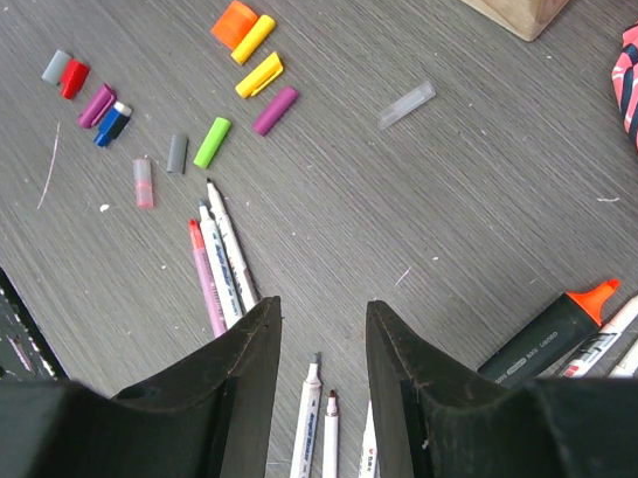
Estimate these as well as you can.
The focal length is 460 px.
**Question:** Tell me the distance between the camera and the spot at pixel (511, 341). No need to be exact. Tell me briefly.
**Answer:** The camera is 281 mm from the spot at pixel (511, 341).

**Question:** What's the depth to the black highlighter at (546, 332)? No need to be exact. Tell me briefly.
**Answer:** I'd estimate 269 mm.

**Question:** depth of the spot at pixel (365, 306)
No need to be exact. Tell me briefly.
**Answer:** Maybe 317 mm.

